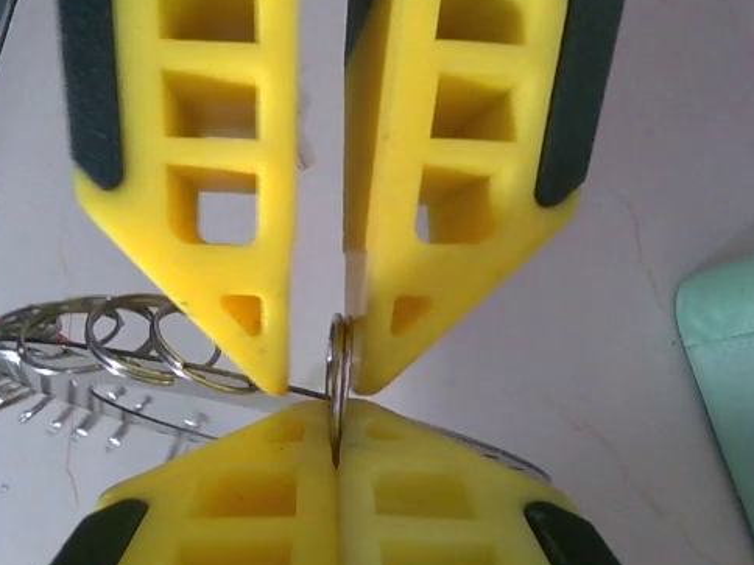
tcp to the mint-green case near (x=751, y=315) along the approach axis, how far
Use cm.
21.1
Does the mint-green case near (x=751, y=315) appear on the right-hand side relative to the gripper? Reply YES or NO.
YES
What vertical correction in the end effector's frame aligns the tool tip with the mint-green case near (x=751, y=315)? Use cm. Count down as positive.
13.1
